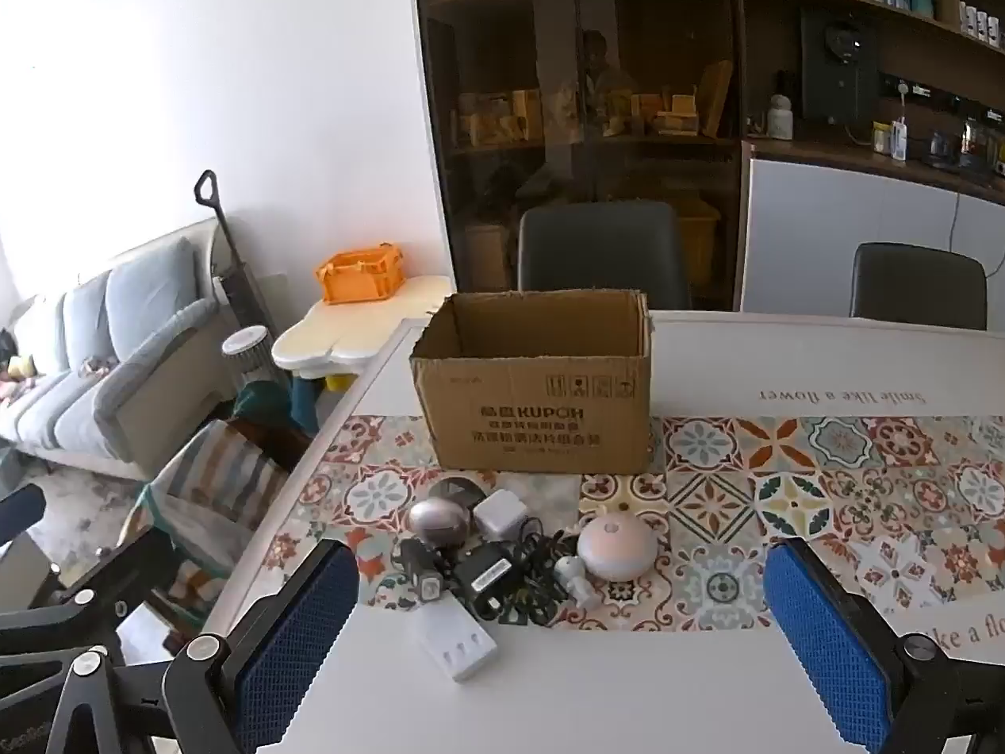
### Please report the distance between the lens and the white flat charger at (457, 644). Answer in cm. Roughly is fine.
35 centimetres

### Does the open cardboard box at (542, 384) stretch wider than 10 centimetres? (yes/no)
Yes

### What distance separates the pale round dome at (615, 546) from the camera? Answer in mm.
404 millimetres

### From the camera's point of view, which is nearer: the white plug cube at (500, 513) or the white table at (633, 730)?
The white table

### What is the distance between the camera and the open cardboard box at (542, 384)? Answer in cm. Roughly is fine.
45 centimetres

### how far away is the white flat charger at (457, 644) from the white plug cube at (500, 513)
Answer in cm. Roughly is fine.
13 centimetres

